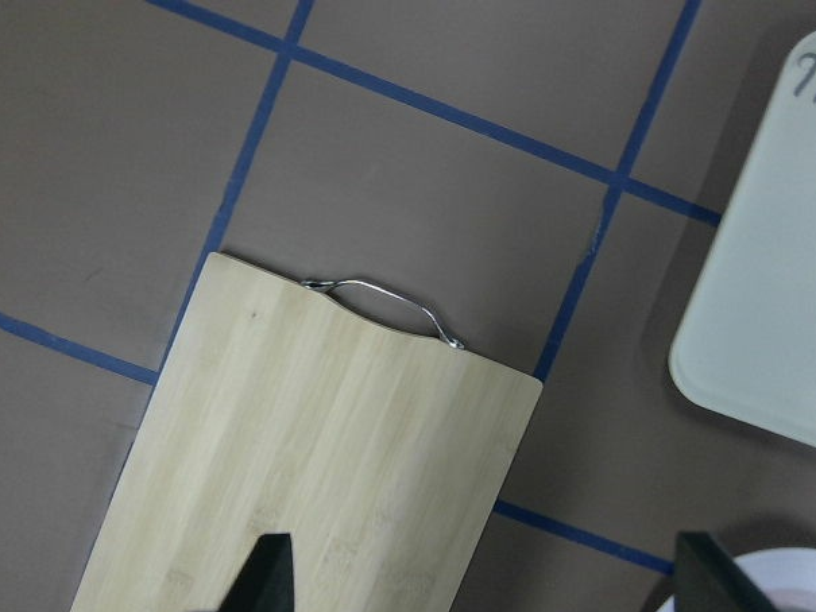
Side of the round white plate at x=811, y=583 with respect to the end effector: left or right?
Right!
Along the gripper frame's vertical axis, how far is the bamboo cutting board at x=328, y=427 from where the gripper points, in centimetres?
It's 4.1 centimetres down in the gripper's frame.
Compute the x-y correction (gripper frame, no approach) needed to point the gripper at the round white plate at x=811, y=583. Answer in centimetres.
It's 24.1 centimetres right and 14.3 centimetres down in the gripper's frame.
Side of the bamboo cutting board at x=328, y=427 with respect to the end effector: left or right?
Left!
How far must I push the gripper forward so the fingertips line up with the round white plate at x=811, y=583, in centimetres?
Around 24.4 centimetres forward.
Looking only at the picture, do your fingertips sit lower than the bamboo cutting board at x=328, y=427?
Yes.
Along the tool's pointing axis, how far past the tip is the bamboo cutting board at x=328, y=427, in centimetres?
25.8 centimetres along the approach axis.
